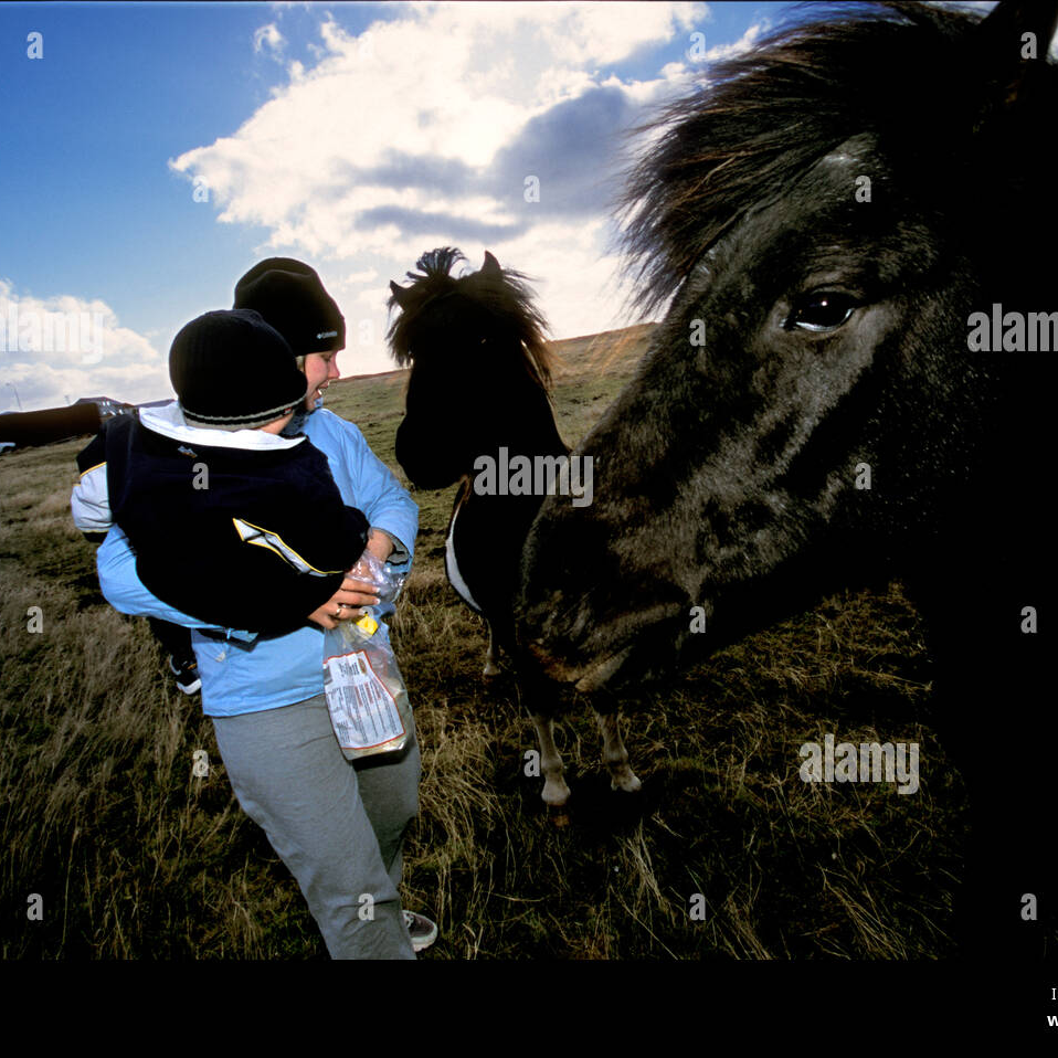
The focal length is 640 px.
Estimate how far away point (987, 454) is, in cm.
102.7
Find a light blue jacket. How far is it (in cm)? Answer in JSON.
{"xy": [302, 649], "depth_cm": 128.4}
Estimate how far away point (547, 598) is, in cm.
112.2
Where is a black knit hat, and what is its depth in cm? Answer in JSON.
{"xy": [233, 371], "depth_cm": 119.2}
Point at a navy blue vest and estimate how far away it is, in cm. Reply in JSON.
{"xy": [230, 526], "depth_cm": 113.0}
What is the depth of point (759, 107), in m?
1.141
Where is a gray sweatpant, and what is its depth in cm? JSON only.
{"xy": [330, 818], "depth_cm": 126.3}
